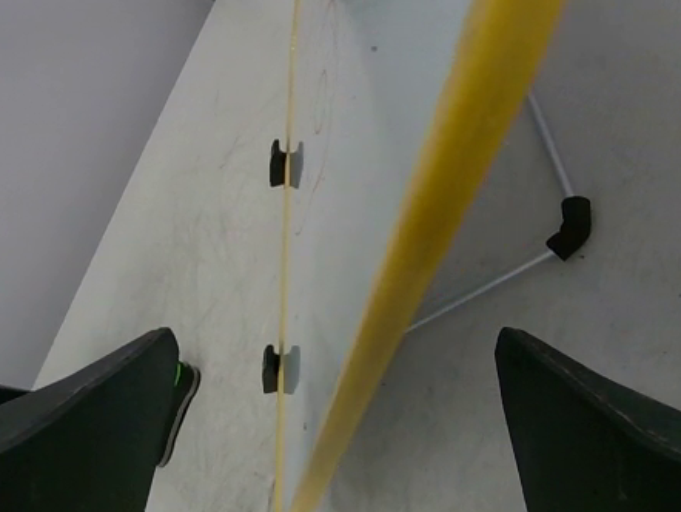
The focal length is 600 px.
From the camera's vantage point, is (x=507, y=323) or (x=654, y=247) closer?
(x=654, y=247)

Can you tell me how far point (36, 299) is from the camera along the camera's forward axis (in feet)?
2.45

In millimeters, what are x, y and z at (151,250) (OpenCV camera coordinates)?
(-187, -5, 596)

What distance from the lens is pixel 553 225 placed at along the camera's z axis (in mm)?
247

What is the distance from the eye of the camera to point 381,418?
0.908 ft

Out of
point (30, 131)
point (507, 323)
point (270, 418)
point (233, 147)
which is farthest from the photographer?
point (30, 131)

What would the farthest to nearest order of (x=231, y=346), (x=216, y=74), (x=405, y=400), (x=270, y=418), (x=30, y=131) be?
(x=30, y=131) → (x=216, y=74) → (x=231, y=346) → (x=270, y=418) → (x=405, y=400)

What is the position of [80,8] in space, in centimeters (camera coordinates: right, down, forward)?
(-31.6, -30.0, 73.6)

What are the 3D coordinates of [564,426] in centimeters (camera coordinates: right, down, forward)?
(4.0, 3.0, 10.5)

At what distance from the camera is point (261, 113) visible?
523 millimetres

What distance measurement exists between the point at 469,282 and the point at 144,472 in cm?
17.8

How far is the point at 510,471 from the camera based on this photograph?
21.9 cm

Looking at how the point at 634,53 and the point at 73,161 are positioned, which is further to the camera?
the point at 73,161

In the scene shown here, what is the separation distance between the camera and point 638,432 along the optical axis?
84 mm

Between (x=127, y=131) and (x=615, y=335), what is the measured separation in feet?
2.34

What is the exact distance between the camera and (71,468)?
0.09 m

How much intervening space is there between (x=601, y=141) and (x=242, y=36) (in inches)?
19.48

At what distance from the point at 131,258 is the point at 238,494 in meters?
0.36

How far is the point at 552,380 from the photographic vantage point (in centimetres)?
11.3

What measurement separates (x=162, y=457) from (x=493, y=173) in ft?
0.95

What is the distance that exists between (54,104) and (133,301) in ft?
1.03

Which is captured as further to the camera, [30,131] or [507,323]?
[30,131]

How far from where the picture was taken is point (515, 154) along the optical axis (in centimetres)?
28.0
